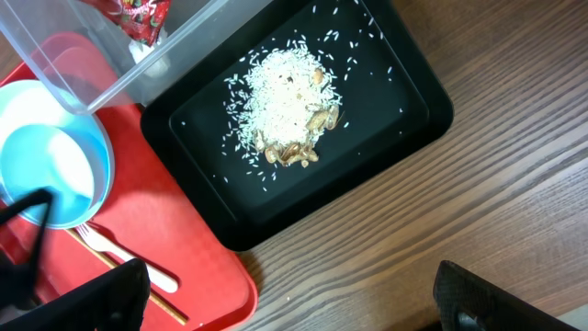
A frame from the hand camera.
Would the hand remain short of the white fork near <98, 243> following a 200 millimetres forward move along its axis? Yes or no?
Yes.
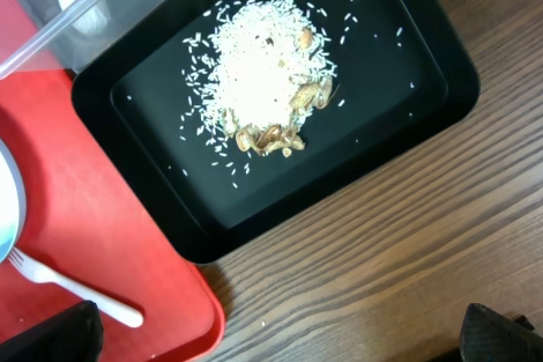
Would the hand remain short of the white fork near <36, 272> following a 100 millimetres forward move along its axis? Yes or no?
Yes.
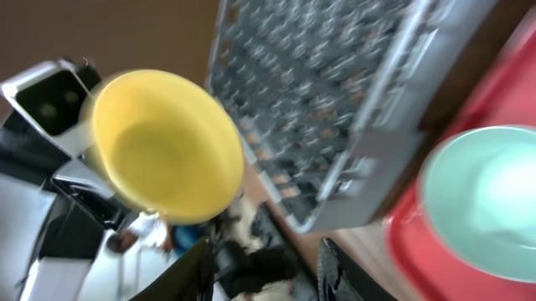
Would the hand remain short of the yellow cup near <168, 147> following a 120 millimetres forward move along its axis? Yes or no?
No.
